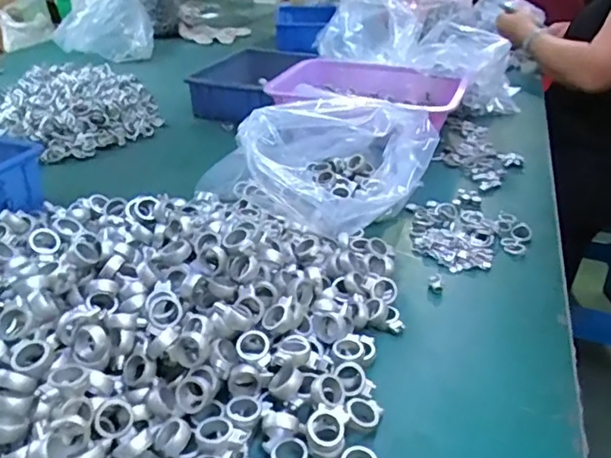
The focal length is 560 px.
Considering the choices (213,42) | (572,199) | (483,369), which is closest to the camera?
(483,369)

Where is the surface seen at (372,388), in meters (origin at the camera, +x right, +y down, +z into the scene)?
(0.053, 0.126, 0.435)

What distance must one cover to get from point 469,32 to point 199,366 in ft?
2.405

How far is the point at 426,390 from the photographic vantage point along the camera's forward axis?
17.41 inches

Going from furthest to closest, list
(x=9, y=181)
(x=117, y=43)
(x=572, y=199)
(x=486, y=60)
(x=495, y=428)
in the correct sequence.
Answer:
(x=117, y=43), (x=572, y=199), (x=486, y=60), (x=9, y=181), (x=495, y=428)

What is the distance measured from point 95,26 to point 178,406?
3.237ft

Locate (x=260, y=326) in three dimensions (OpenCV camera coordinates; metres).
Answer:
(-0.037, 0.080, 0.459)

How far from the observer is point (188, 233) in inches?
20.01

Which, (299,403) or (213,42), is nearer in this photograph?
(299,403)

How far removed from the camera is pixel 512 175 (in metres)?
0.762

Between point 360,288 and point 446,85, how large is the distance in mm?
510

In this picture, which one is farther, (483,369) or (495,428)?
(483,369)

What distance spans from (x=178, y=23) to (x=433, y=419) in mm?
1333

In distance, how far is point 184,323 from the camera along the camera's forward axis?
1.463 feet

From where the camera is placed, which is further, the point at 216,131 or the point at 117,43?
the point at 117,43

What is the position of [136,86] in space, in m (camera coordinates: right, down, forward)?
(-0.316, -0.266, 1.046)

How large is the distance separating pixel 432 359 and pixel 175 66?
1.012 meters

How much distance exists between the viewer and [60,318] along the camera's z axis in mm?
430

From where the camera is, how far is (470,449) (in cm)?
40.1

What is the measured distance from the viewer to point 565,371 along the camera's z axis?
457mm

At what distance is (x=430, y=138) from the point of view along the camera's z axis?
2.076 feet

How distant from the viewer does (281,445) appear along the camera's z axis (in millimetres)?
394

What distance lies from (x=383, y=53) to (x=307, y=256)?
62.5 centimetres
